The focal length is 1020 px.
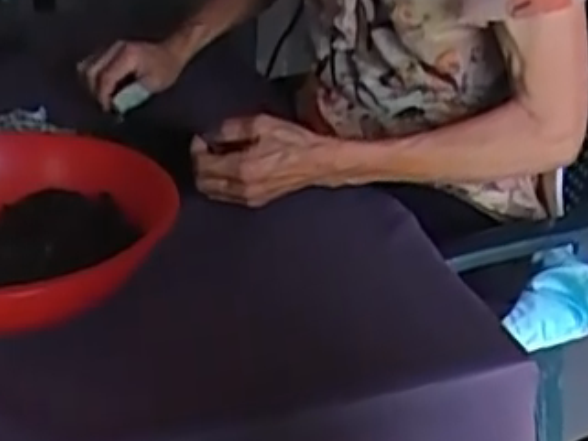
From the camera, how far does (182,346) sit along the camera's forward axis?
837 mm

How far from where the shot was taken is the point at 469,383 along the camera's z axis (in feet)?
2.356

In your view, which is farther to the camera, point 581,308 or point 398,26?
point 581,308

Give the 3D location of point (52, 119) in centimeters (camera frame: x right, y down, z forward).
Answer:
(-25.1, -10.5, 106.7)

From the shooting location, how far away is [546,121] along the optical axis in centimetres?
86.7

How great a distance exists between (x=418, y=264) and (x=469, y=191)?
90 mm

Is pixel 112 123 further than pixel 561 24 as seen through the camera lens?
Yes

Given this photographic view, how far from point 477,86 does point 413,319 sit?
21.9cm

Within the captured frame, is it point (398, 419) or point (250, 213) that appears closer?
point (398, 419)

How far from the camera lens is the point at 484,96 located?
3.047ft

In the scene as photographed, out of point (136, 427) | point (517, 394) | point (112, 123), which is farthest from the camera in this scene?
point (112, 123)

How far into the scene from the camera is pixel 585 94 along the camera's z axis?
0.868m

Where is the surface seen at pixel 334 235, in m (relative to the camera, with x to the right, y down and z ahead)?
(0.035, 0.013, 0.878)

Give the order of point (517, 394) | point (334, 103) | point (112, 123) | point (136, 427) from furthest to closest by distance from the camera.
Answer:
point (112, 123)
point (334, 103)
point (517, 394)
point (136, 427)

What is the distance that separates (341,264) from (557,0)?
0.282 meters

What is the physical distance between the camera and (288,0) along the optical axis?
3.751 ft

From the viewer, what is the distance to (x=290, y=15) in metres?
1.148

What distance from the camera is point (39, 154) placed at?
31.87 inches

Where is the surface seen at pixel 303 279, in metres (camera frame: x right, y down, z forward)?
(0.008, 0.049, 0.860)

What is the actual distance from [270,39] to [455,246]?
1.341 ft

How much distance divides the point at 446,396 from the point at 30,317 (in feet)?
0.955

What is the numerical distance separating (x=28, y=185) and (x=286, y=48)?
45.6 cm

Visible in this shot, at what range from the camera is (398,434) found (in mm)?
719
